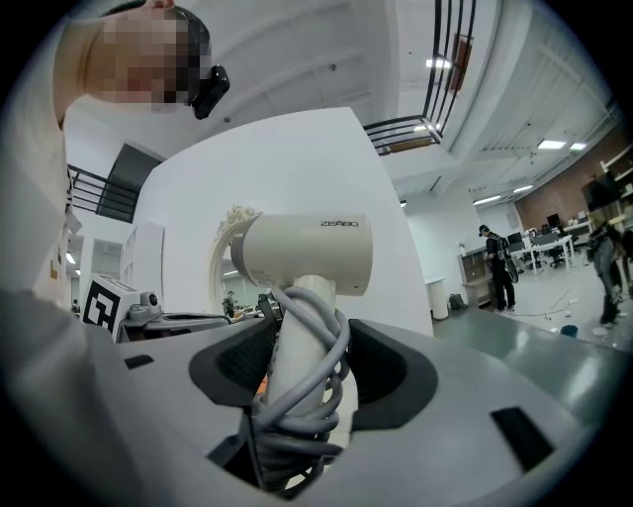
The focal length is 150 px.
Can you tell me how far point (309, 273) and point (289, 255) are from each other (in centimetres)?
1.8

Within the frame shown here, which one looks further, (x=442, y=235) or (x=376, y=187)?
(x=442, y=235)

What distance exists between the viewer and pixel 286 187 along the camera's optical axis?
619 mm

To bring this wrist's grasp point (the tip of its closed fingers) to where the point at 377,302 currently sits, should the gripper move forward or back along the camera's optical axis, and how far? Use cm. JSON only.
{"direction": "forward", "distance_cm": 34.8}

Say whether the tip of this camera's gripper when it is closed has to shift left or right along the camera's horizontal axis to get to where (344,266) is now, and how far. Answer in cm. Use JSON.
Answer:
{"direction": "right", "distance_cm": 2.7}

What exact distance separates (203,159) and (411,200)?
3.667 m

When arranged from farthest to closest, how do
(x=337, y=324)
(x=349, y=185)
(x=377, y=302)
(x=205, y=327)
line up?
(x=349, y=185)
(x=377, y=302)
(x=205, y=327)
(x=337, y=324)

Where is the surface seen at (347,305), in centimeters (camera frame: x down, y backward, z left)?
(18.4, -48.2, -11.0)

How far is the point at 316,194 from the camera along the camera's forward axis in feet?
1.871

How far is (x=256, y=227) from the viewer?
10.8 centimetres

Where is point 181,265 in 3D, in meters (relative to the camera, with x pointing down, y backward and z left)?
(0.101, -0.815, 0.910)

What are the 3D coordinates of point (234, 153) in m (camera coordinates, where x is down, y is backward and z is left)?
(-0.621, -0.791, 0.514)

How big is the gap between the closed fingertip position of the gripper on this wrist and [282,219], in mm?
79

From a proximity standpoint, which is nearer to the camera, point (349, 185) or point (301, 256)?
point (301, 256)

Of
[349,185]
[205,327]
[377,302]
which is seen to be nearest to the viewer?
[205,327]

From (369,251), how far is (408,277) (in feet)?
1.445

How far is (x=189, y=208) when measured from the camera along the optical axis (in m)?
0.872

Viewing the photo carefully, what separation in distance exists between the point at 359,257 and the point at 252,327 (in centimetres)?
7.8

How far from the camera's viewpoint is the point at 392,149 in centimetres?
210.4

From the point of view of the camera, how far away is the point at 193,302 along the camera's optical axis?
2.399 ft

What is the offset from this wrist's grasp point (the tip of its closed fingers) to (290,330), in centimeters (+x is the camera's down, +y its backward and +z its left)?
(-0.5, 2.3, 0.8)

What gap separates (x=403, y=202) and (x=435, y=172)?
794mm

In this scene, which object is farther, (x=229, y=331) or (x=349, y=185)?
(x=349, y=185)

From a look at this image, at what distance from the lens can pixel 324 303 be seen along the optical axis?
0.090 m

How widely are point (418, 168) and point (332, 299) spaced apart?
2610mm

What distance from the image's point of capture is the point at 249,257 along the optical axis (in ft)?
0.347

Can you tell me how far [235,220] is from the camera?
61.7 cm
